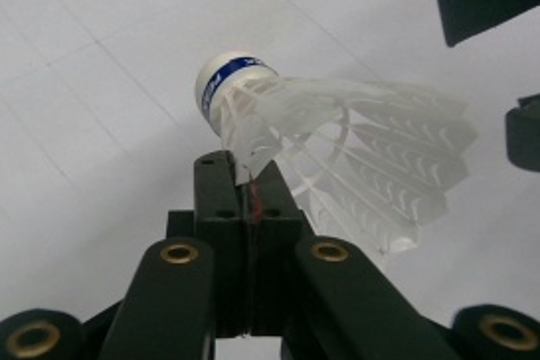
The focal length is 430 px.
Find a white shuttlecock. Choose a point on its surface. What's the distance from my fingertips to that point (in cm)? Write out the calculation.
Where the fingertips would meet: at (227, 195), depth ~ 10.8 cm
White shuttlecock: at (362, 139), depth ~ 10.1 cm
Ahead = object depth - fingertip depth = 10.1 - 10.8 = -0.7 cm
Right of the fingertips ~ 3.2 cm
Down from the fingertips ~ -1.3 cm
Total distance = sqrt(ahead**2 + right**2 + down**2) = sqrt((-0.7)**2 + 3.2**2 + (-1.3)**2) = 3.5 cm
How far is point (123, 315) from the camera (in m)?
0.063
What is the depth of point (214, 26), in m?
0.254
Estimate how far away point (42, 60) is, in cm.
22.4
